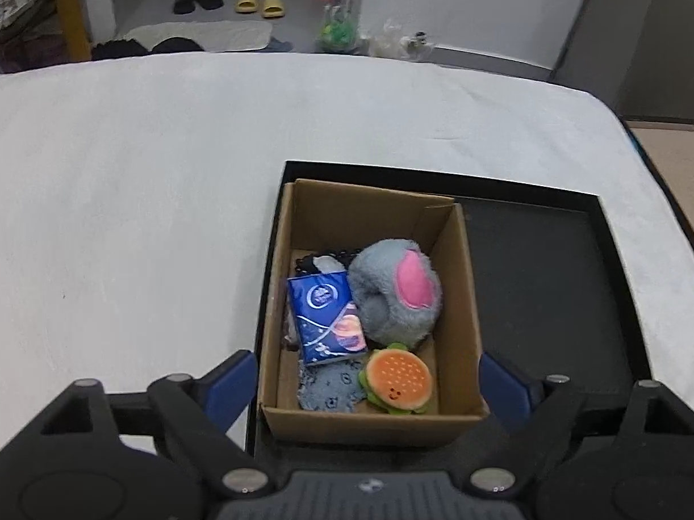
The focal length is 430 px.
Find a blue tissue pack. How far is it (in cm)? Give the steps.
Location: (327, 322)
Edges: (314, 274), (335, 359)
Apparent span = √((335 - 314)² + (359 - 274)²) = 88 px
Actual span ≈ 6.5 cm
Depth = focal length · actual span / apparent span = 430 · 6.5 / 88 = 31.8 cm
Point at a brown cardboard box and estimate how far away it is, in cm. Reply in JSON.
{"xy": [321, 217], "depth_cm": 35.4}
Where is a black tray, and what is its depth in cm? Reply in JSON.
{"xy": [551, 288], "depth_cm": 41.4}
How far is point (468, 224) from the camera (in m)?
0.45
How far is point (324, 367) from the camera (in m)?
0.31
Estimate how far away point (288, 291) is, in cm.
31.2
